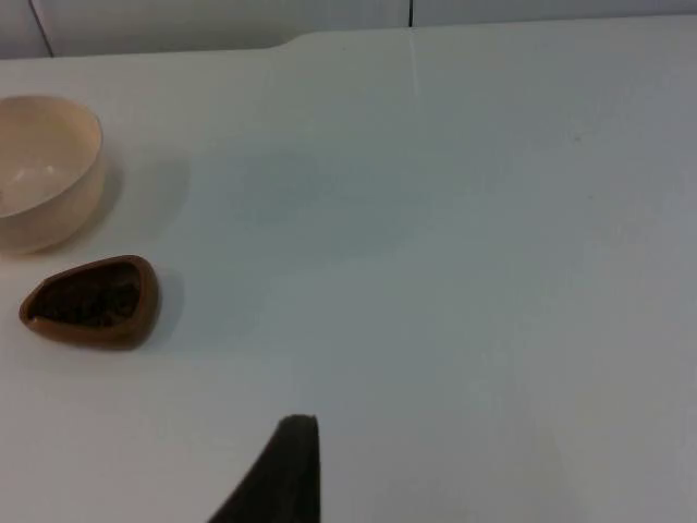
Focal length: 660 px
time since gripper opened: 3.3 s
Estimate the camera's range to the cup seen at (93, 302). (in cm) Answer in a sentence. Answer: The depth is 46.1 cm.
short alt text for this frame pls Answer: Two small containers on a white table
At what distance from the camera does the bowl seen at (45, 170) appear (cm)? Tell me briefly. Answer: Close to 58.2 cm.
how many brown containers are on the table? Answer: There is one brown container on the table.
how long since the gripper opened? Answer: 3.3 s
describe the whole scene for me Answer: A mostly empty white tabletop with a pale, rounded bowl or cup cut off by the left edge. Just below it is a brown, teardrop-shaped container with dark bits inside. A dark, pointed shape, probably a gripper finger, pokes in from the bottom edge.
